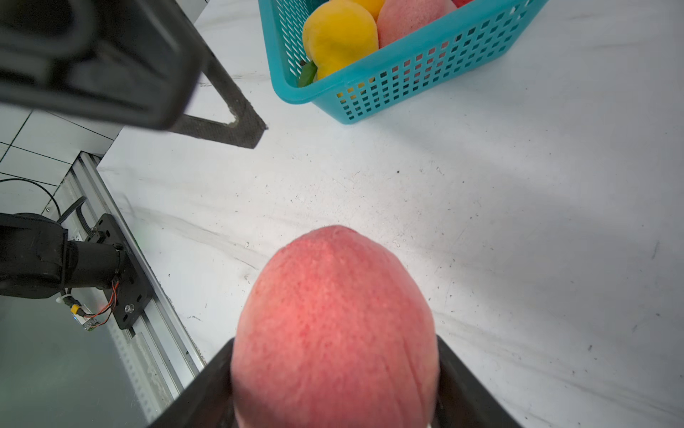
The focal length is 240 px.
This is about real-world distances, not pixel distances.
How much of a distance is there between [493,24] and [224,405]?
28.6 cm

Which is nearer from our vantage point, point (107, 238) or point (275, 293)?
point (275, 293)

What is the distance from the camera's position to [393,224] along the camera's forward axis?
254mm

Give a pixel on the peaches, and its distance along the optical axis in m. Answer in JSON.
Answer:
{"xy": [340, 33], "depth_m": 0.212}

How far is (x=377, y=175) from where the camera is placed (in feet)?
0.895

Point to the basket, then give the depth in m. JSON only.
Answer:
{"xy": [426, 47], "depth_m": 0.176}

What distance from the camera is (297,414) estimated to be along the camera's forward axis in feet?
0.186

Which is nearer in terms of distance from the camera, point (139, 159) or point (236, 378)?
point (236, 378)

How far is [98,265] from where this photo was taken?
347mm

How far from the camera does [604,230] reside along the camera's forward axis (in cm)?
19.4

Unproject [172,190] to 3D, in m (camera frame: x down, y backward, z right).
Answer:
(-0.035, -0.391, -0.262)

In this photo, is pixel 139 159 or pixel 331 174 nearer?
pixel 331 174

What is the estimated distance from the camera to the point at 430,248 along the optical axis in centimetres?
23.6

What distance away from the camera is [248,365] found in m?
0.065

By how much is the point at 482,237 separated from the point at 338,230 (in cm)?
19.8

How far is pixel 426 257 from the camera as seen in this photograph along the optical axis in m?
0.235

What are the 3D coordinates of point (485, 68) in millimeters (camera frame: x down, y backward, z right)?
(-146, -257, 164)

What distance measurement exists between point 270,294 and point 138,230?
452mm

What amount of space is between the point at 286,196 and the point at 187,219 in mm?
172
